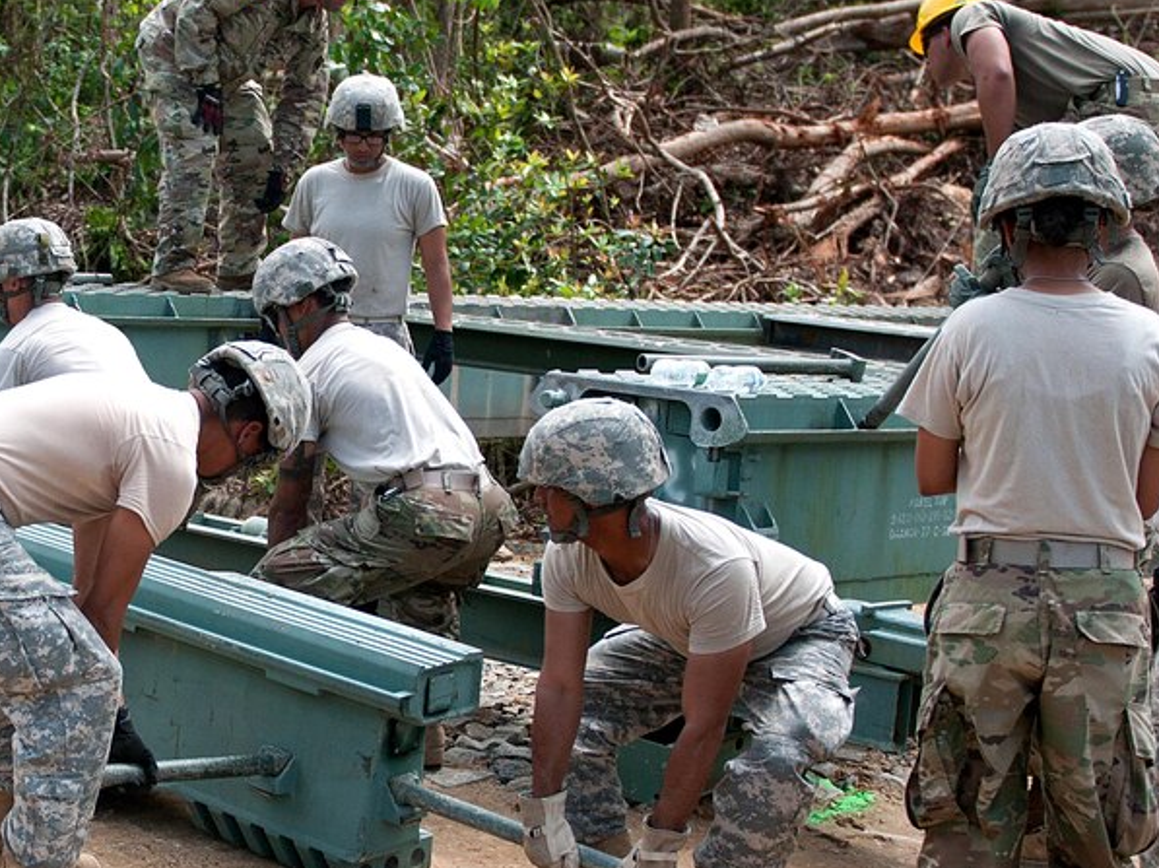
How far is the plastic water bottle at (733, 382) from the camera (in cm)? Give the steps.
Opposite edges: (704, 380), (765, 380)
Real size: about 18.0 cm
Size in pixels = 765 - 704 = 61 px
Focal length: about 2110 px
Depth = focal length * real size / size in pixels = 2110 * 18.0 / 61 = 622.6 cm
